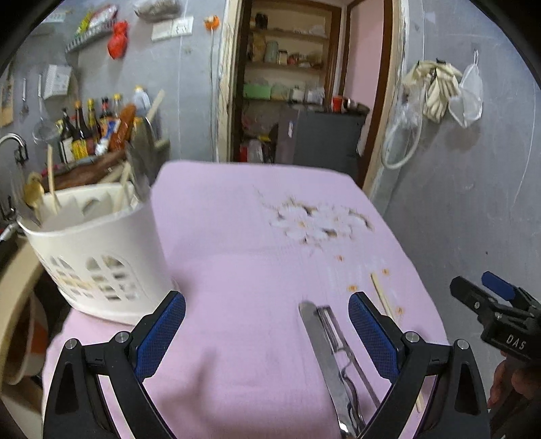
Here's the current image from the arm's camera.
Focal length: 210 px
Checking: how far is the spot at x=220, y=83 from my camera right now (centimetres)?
62.4 cm
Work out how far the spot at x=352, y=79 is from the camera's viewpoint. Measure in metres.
1.241 m
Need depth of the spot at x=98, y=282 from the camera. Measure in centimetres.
13.0 cm
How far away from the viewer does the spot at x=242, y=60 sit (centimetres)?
116.4 cm
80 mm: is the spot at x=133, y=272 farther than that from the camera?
yes
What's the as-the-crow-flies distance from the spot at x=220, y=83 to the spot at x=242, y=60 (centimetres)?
92.6 cm
